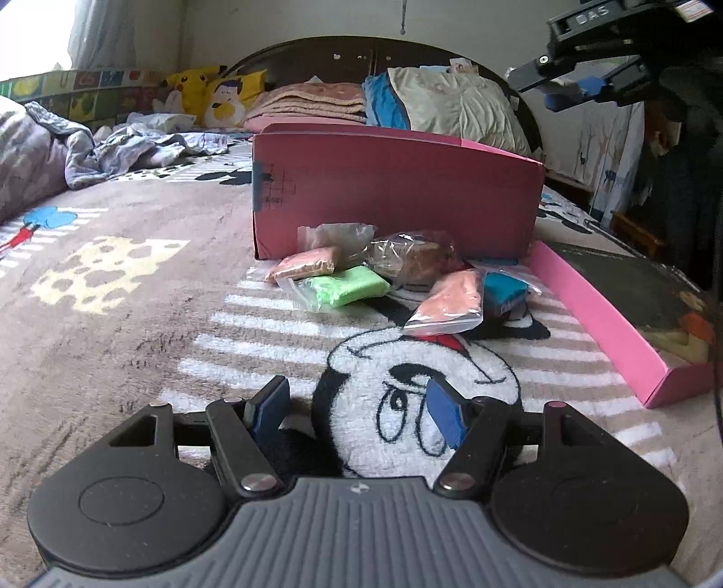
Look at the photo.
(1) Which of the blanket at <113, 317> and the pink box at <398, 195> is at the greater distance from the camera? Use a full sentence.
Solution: Of the blanket at <113, 317> and the pink box at <398, 195>, the more distant from the viewpoint is the pink box.
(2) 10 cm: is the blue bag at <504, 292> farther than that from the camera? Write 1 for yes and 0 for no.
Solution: 1
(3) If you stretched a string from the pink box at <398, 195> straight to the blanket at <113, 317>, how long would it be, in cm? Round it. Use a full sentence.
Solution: From the pink box at <398, 195> to the blanket at <113, 317> it is 24 cm.
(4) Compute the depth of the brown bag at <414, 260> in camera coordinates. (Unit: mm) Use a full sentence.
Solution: The camera sees the brown bag at <414, 260> at a depth of 230 mm.
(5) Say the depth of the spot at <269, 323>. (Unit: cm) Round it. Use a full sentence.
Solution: The spot at <269, 323> has a depth from the camera of 20 cm.
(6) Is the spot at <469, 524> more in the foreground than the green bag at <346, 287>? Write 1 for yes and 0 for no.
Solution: 1
